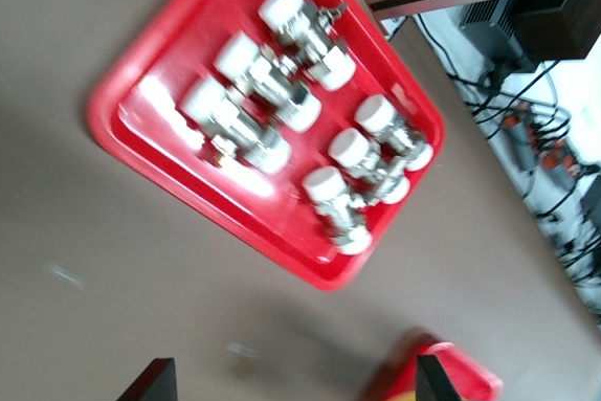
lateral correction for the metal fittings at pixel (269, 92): left
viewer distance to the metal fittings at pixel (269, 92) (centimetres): 38
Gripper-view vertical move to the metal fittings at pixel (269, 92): up
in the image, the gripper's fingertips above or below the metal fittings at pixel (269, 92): below
